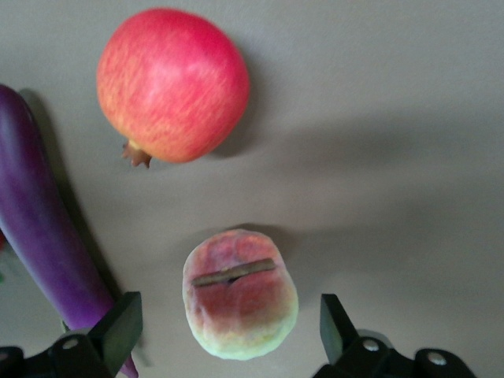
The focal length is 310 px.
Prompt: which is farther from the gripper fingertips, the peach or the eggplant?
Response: The eggplant

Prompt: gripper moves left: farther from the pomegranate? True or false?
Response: False

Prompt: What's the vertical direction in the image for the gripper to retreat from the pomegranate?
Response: Down

